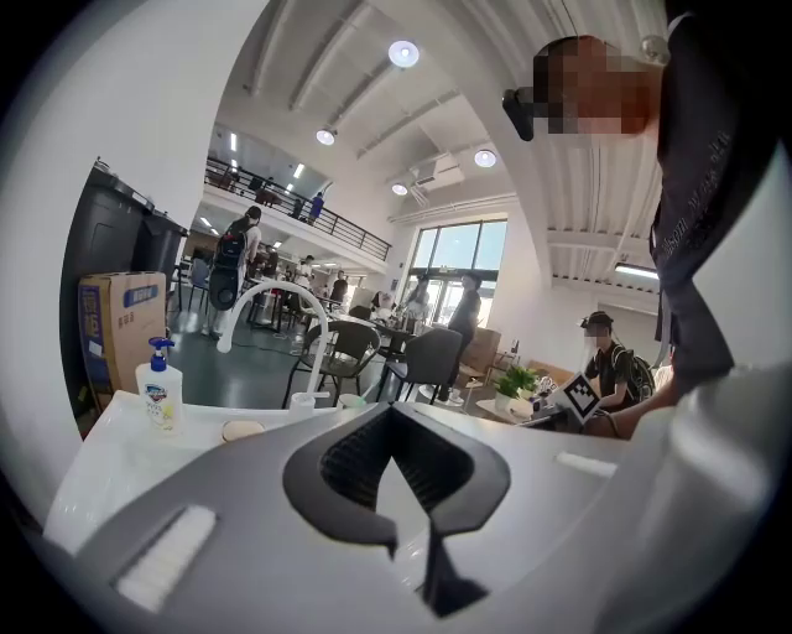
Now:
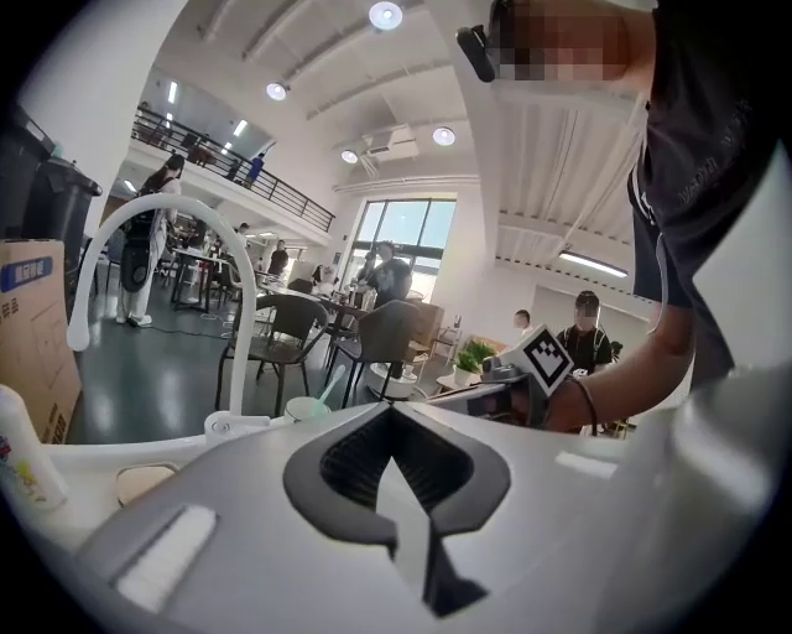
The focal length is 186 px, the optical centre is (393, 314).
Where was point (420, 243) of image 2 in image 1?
[474, 266]
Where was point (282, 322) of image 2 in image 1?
[342, 344]
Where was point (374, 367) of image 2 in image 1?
[422, 388]
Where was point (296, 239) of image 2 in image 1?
[357, 268]
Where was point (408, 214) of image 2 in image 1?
[461, 238]
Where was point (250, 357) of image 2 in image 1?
[319, 370]
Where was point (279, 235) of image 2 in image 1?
[341, 265]
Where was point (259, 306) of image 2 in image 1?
[328, 329]
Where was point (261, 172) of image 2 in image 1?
[322, 210]
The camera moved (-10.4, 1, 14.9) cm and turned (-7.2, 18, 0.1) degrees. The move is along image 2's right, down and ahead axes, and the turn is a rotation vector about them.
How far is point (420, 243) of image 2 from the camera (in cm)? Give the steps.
Same point in image 1: (474, 266)
Lens distortion: small
Without the rotation = (474, 266) rotated by (7.2, -18, -0.1) degrees = (413, 245)
Parallax in x = 413 - 420 = -7 px, too small to triangulate
Estimated depth ~ 530.3 cm
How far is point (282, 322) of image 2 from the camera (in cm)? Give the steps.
Same point in image 1: (342, 344)
Lens distortion: too large to triangulate
Estimated depth ~ 112.2 cm
